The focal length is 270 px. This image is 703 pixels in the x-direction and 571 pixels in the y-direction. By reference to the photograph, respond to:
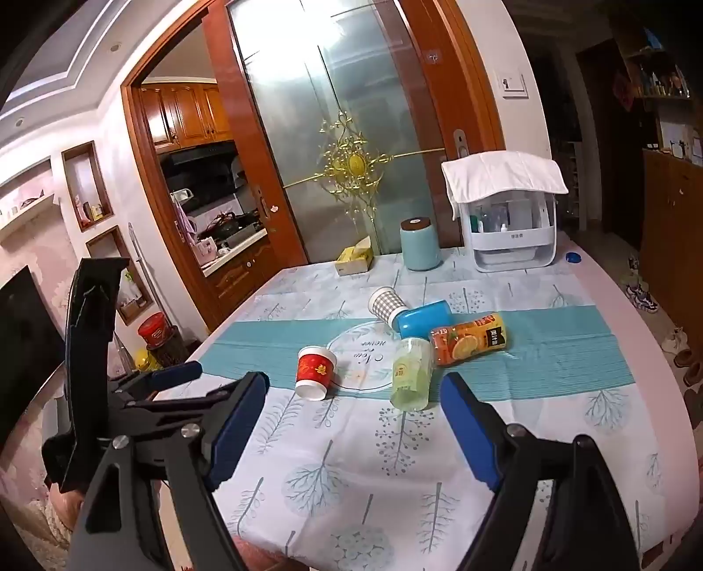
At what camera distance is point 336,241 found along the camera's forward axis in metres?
1.007

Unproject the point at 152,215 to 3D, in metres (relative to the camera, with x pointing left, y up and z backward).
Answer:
(1.160, 0.505, -1.181)

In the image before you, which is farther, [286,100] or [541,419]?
[286,100]

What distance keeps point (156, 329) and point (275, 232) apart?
37.45 inches

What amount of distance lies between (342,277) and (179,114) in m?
1.877

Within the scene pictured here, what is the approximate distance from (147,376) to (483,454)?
0.787ft

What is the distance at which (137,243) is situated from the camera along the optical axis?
130.5cm

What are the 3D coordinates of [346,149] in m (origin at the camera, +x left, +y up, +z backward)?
(0.021, 0.515, -0.799)

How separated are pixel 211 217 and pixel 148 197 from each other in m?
1.029

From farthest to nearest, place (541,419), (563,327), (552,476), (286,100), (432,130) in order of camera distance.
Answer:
(286,100)
(432,130)
(563,327)
(541,419)
(552,476)

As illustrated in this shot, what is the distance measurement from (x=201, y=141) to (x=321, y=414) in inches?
83.65

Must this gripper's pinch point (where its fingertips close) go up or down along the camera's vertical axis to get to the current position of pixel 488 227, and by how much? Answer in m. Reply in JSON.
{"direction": "up", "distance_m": 0.220}

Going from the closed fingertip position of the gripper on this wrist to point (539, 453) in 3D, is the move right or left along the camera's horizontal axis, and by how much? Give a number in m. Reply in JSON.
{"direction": "right", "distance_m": 0.059}

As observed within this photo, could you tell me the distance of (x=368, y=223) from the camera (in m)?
0.926

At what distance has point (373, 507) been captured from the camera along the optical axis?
258 millimetres

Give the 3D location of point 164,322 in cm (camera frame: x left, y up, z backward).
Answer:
(111.7, -11.5, -131.5)

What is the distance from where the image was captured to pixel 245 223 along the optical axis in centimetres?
207.9

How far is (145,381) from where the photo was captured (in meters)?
0.166

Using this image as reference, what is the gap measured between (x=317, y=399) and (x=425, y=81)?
0.902 metres

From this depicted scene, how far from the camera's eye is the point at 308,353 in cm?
45.5

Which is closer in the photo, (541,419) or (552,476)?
(552,476)

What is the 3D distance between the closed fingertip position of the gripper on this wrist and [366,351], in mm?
399

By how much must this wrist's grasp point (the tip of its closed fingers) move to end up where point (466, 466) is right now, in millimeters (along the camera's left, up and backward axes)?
(-142, -169, -141)

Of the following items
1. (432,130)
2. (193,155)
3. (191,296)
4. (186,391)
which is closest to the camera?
(186,391)

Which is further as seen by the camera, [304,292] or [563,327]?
[304,292]

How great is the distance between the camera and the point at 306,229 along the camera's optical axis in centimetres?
100.8

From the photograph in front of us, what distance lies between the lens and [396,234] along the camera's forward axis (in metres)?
0.929
